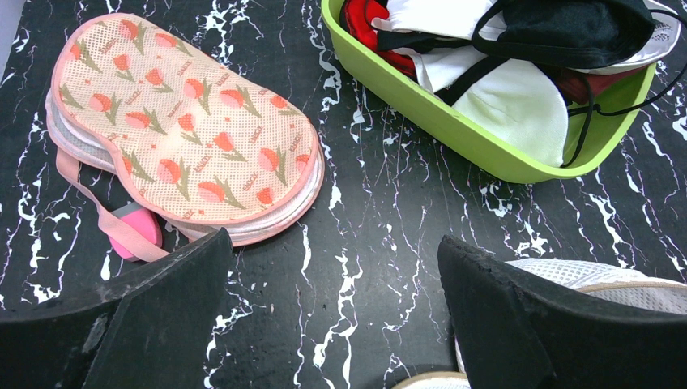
required lateral move for the lime-green plastic tray at (x=413, y=101):
Right.
the lime-green plastic tray at (x=413, y=101) forward offset from the jaw tips along the tool axis:
24.0 cm.
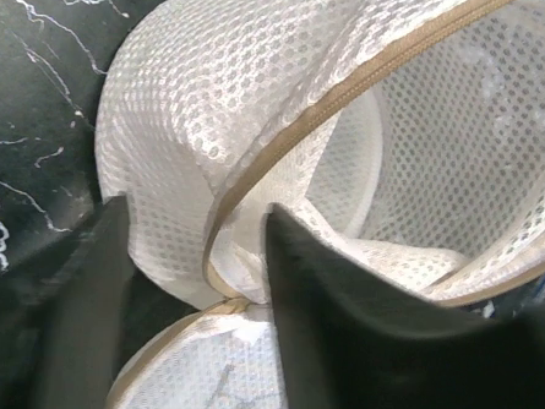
required lateral move for the beige zip tape at (x=468, y=12):
Right.
the beige zip tape at (x=468, y=12) forward offset from the jaw tips along the tool axis:
2.8 cm.
